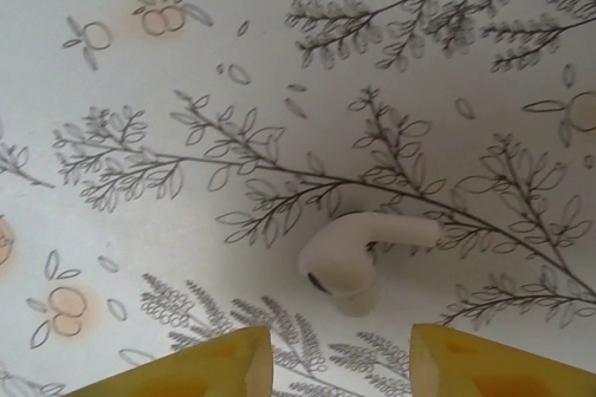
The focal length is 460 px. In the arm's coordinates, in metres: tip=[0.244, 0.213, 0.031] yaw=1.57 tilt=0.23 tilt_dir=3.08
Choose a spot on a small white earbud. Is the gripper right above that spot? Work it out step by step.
Small white earbud: at (336, 260)
Going straight down, the gripper lands at: (339, 298)
Error right in the image: about -0.001 m
Error up in the image: about 0.014 m
Image right, in the arm's axes = (cos(yaw), sin(yaw)) = (cos(1.57), sin(1.57)) = (0.001, 1.000)
Image up, in the arm's axes = (-sin(yaw), cos(yaw)) = (-1.000, 0.001)
Move = error right * image right + error up * image up = -0.001 * (0.001, 1.000) + 0.014 * (-1.000, 0.001) = (-0.014, -0.001) m
New position = tip + move = (0.244, 0.213) + (-0.014, -0.001) = (0.230, 0.212) m
Distance to move = sqrt((-0.014)^2 + (-0.001)^2) = 0.014 m
Lined up (within 0.02 m)? 0.014 < 0.02, so yes
